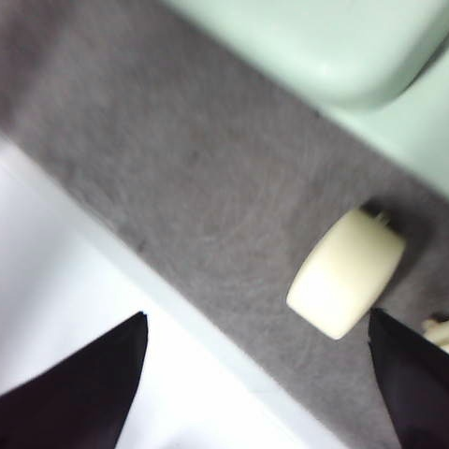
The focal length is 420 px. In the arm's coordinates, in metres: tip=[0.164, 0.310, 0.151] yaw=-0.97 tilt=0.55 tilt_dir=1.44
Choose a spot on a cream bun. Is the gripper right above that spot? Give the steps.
Cream bun: at (344, 271)
Going straight down, the gripper lands at: (332, 283)
Gap right in the image ~ 0.005 m
Gap up in the image ~ 0.006 m
Image right, in the arm's axes = (cos(yaw), sin(yaw)) = (cos(-0.97), sin(-0.97)) = (0.565, -0.825)
Image up, in the arm's axes = (-sin(yaw), cos(yaw)) = (0.825, 0.565)
Move = gap right * image right + gap up * image up = 0.005 * (0.565, -0.825) + 0.006 * (0.825, 0.565) = (0.008, -0.001) m
Goal = tip + move = (0.164, 0.310) + (0.008, -0.001) = (0.172, 0.309) m
Length of the move = sqrt(0.008**2 + (-0.001)**2) = 0.008 m
Lined up (within 0.02 m)? 0.008 < 0.02, so yes
